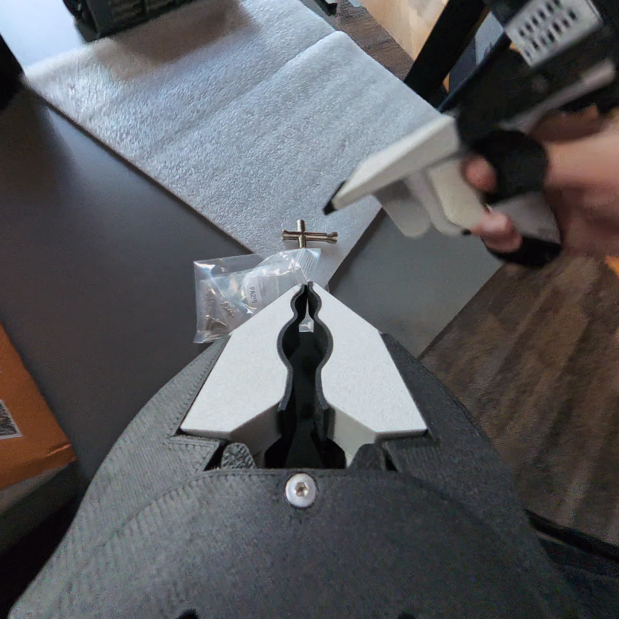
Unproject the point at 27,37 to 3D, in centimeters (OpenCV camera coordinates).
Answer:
(-22.9, -22.2, 21.1)

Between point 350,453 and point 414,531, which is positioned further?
point 350,453

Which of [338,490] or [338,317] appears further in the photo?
[338,317]

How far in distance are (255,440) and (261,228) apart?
0.575ft

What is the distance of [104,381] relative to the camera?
0.155 metres

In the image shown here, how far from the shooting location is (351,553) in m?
0.043

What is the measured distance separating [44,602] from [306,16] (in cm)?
48.1

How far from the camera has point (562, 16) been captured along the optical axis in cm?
14.2

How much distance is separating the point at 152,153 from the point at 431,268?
25.8 cm

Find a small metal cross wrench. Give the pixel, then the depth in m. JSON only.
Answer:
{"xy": [308, 234], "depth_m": 0.210}

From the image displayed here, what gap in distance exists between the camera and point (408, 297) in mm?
231

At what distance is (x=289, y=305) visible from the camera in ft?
0.370

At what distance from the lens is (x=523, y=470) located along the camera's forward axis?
0.998m

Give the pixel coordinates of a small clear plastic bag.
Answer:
[241, 294]

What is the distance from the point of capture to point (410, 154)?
0.424 feet

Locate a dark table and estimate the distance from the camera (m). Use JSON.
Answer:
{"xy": [83, 217], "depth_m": 0.180}

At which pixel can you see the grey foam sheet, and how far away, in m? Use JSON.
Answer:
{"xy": [234, 134], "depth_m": 0.232}

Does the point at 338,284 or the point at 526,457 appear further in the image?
the point at 526,457

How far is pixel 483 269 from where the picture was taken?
0.265 metres

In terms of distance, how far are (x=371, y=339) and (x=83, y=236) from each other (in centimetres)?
20.4

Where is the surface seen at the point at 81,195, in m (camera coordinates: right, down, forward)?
(-0.162, -0.081, 0.184)
